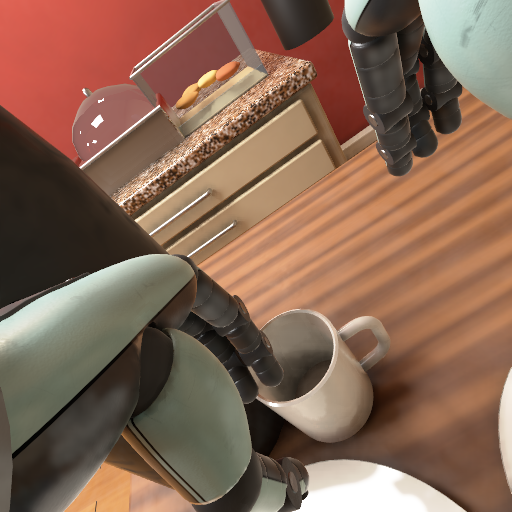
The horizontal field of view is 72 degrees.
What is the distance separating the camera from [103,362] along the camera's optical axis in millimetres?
69

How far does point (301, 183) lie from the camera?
1.14m

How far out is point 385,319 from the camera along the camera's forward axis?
14.94 inches

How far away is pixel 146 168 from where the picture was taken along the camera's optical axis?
111.2 cm

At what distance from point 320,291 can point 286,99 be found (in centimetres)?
72.3

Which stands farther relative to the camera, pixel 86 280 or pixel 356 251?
pixel 356 251

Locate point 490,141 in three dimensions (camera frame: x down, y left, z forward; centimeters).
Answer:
(-15.3, -31.4, 46.8)

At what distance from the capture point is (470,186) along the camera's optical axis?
43.6 centimetres

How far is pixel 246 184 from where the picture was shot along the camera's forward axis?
109.7 centimetres

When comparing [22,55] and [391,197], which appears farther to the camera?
[22,55]

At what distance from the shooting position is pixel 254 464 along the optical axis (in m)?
0.10

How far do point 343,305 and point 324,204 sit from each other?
0.691 ft

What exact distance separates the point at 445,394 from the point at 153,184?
3.006 feet

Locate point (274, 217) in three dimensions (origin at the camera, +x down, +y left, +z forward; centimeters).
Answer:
(-6.9, -3.3, 62.9)

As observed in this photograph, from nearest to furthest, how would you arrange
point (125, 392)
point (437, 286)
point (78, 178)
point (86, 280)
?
1. point (125, 392)
2. point (86, 280)
3. point (78, 178)
4. point (437, 286)

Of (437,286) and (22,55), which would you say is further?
(22,55)

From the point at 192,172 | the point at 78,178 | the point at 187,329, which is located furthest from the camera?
the point at 192,172

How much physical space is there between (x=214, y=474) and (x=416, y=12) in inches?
5.52

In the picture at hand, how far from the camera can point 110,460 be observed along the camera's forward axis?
11.10 inches

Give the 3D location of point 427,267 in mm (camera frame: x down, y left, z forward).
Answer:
(13, -193, 394)

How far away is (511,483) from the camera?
23.2 centimetres

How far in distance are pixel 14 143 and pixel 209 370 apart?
197 mm

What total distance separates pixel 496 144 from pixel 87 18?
1.85 metres
